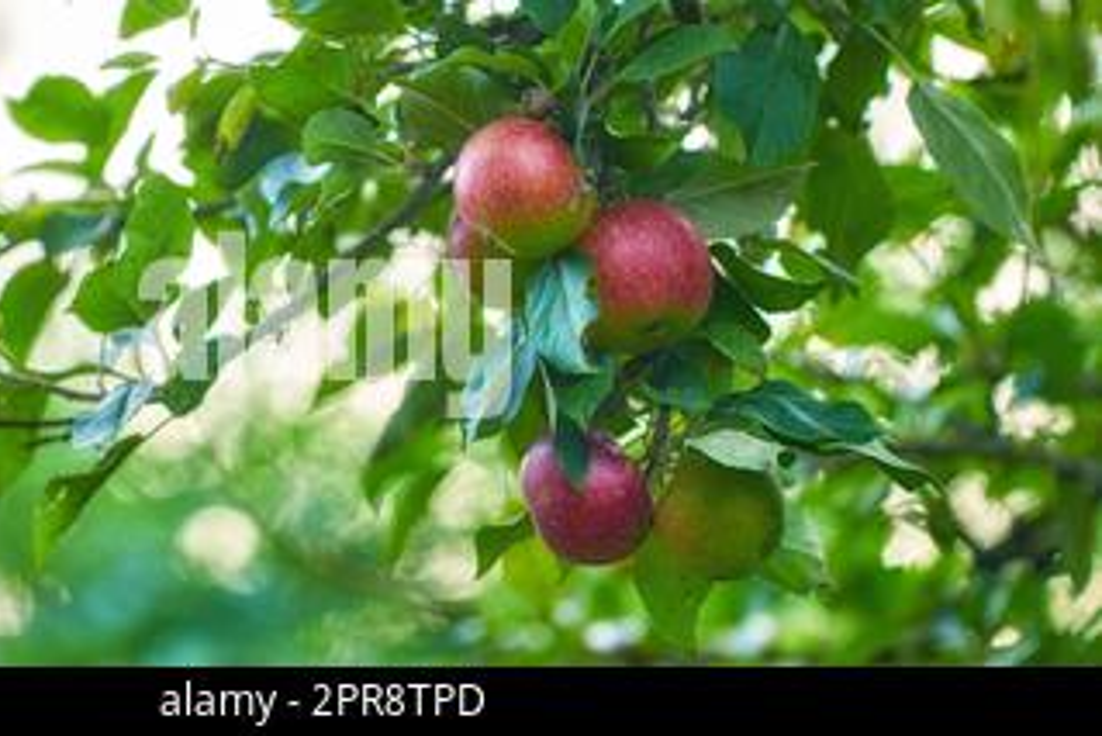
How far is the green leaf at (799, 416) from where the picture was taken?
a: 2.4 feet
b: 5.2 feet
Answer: b: 5.2 feet
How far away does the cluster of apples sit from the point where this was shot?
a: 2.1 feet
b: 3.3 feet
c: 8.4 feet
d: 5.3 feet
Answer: d: 5.3 feet
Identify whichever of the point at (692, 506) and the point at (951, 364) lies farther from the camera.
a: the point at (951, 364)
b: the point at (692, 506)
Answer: a: the point at (951, 364)
